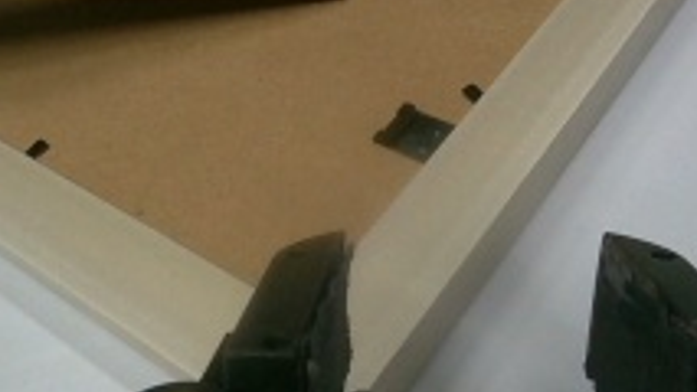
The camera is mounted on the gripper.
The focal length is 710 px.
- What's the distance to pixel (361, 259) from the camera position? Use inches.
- Around 6.0 inches.
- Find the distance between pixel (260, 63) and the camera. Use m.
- 0.208 metres or so.
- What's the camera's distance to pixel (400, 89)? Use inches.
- It's roughly 7.5 inches from the lens.
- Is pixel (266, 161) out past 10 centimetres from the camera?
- Yes.
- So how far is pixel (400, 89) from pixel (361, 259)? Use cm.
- Looks like 5.7 centimetres.
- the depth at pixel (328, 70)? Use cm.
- That's 20.0 centimetres.
